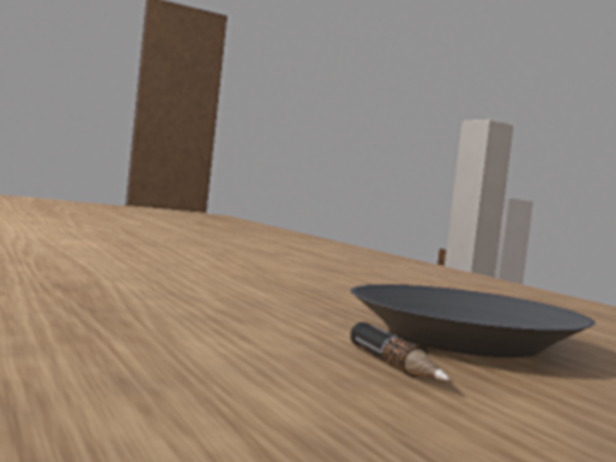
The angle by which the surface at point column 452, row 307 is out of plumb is 58 deg.
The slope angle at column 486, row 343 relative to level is 37 deg.
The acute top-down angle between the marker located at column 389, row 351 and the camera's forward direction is 21 deg.
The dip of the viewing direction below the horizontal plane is 3 deg.
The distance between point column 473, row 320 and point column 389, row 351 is 16 cm.
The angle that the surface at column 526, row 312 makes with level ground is 35 deg.
